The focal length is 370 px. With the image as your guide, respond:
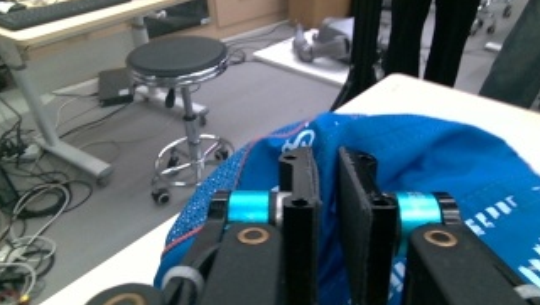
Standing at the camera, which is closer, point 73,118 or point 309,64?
point 73,118

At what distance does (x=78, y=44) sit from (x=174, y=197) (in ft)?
3.398

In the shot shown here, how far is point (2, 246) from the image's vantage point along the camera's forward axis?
4.202 feet

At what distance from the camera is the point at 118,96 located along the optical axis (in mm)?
2155

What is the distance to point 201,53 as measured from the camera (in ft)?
3.851

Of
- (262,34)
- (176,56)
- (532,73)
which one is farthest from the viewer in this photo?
(262,34)

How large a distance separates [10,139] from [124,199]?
77.0 centimetres

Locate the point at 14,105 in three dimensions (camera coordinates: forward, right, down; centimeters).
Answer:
(221.8, -149.4, -27.5)

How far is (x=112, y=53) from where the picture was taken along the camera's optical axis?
6.716 ft

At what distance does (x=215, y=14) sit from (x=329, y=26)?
1.007m

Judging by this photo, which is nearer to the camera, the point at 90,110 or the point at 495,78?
the point at 495,78

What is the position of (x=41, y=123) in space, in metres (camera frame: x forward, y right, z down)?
(1.639, -0.991, -0.124)

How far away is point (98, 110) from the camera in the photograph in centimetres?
210.8

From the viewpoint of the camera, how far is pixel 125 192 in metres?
1.517

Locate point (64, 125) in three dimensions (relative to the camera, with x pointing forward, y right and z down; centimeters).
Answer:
(198.4, -107.8, -14.1)

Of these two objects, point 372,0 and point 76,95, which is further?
point 76,95

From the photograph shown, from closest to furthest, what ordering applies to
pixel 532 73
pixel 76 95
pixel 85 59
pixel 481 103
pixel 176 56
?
pixel 481 103 → pixel 176 56 → pixel 532 73 → pixel 85 59 → pixel 76 95

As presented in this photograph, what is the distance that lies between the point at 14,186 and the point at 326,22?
1921 mm

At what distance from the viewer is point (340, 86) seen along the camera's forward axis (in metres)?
2.212

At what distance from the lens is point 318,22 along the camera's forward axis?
3.004 meters

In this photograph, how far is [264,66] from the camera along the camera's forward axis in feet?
8.245

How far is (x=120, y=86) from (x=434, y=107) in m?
1.980

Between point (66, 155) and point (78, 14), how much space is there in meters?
0.650
